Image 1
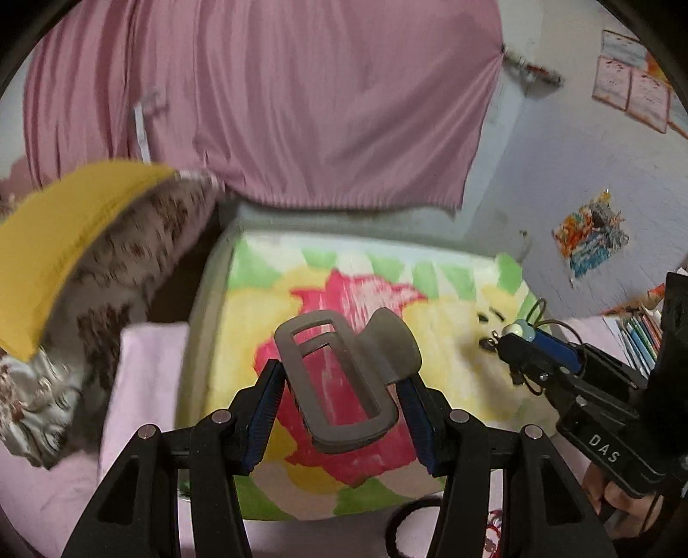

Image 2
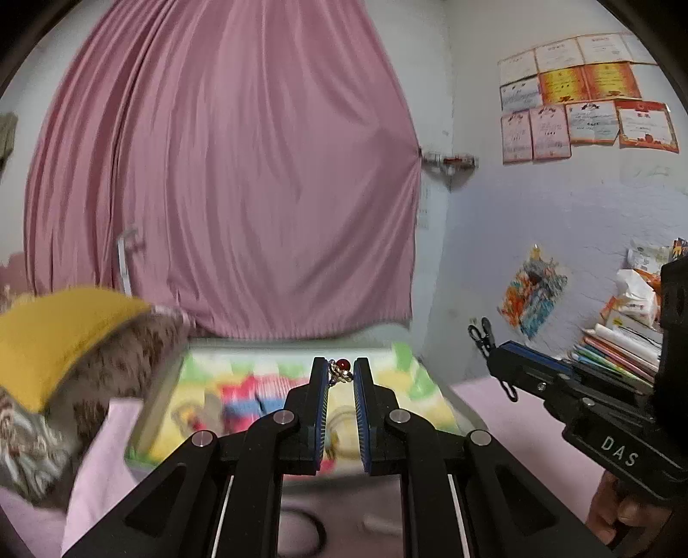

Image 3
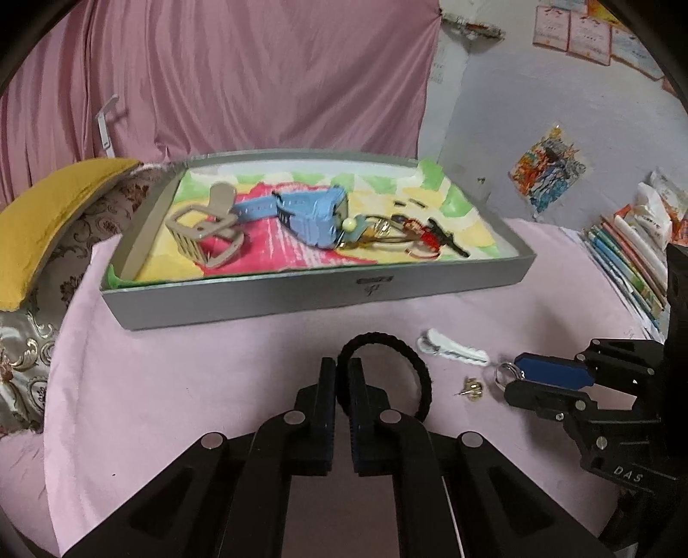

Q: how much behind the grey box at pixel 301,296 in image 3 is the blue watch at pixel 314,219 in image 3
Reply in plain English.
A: Approximately 2.8 cm.
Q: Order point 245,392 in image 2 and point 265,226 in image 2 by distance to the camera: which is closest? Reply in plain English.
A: I'd say point 245,392 in image 2.
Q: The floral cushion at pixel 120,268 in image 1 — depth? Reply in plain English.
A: Looks like 35.5 cm.
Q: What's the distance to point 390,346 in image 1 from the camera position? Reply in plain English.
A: Depth: 10.8 cm.
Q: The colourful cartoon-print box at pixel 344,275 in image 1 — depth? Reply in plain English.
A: The colourful cartoon-print box at pixel 344,275 in image 1 sits about 25.8 cm away.
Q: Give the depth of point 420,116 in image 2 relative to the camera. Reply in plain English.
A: Looks like 118.8 cm.
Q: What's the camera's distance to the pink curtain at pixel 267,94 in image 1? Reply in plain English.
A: Somewhere near 78.7 cm.
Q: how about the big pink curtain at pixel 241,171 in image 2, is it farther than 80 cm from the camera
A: yes
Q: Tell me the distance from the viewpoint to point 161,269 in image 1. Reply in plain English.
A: 47.5 cm from the camera.
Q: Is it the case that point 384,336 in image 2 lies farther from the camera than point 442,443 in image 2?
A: yes
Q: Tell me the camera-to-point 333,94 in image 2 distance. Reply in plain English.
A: 101.8 cm, roughly.
